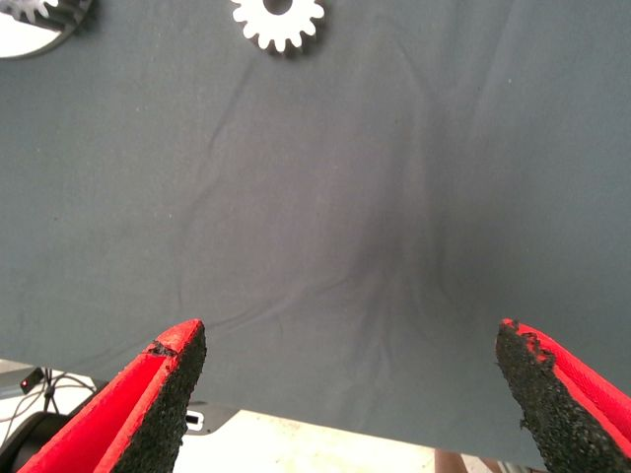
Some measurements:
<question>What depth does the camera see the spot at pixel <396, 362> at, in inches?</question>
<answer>Depth: 11.8 in.</answer>
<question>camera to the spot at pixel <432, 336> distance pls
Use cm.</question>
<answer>Its depth is about 29.2 cm.</answer>
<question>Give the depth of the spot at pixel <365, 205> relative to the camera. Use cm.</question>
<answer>Its depth is about 26.1 cm.</answer>
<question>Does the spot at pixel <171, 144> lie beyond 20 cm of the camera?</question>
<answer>yes</answer>
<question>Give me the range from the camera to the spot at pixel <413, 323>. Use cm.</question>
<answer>I'd estimate 28.8 cm.</answer>
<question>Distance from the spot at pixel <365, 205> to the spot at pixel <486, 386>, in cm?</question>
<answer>~18.3 cm</answer>
